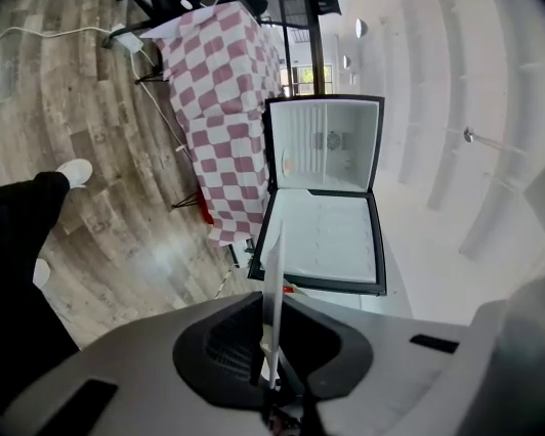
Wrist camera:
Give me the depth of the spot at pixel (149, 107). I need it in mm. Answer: 655 mm
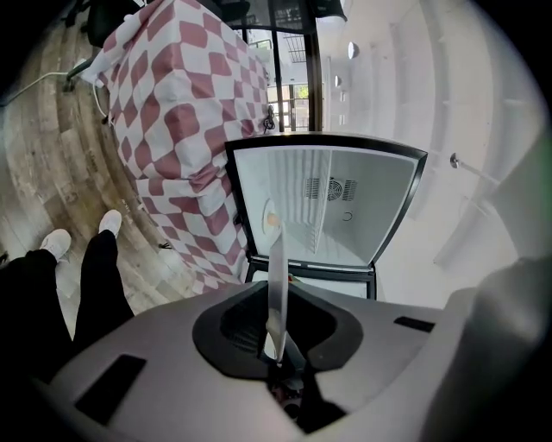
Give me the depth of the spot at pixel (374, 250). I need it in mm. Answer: 348 mm
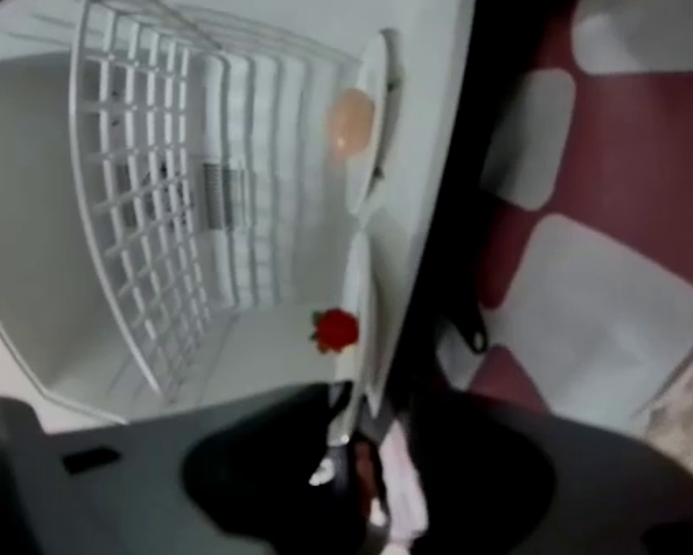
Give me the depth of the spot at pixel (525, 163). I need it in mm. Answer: 103 mm
